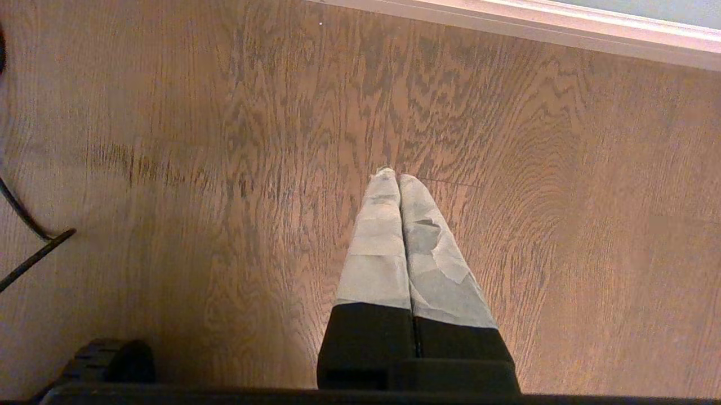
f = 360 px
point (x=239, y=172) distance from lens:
51.7 centimeters
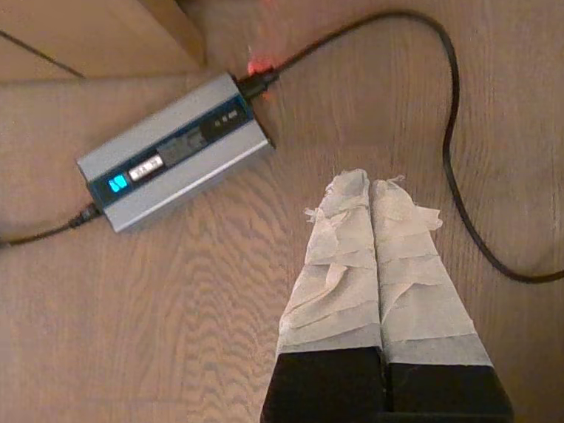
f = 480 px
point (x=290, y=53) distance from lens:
60.8 centimeters
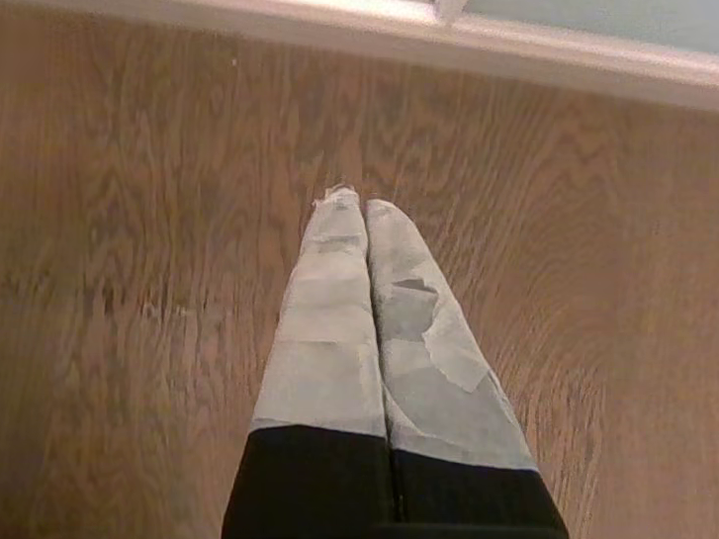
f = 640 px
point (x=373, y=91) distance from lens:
60.9 centimeters
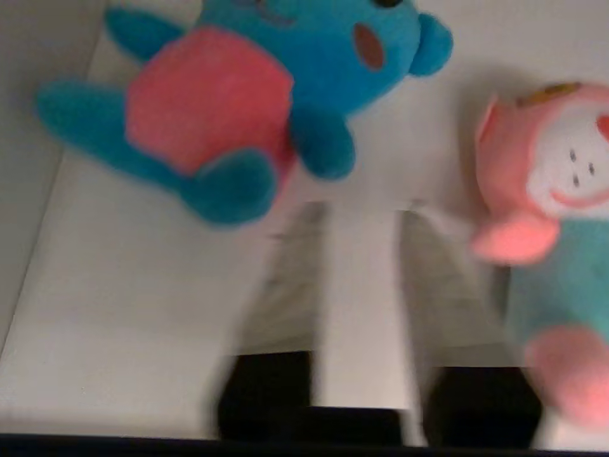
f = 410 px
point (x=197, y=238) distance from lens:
24.0 centimeters
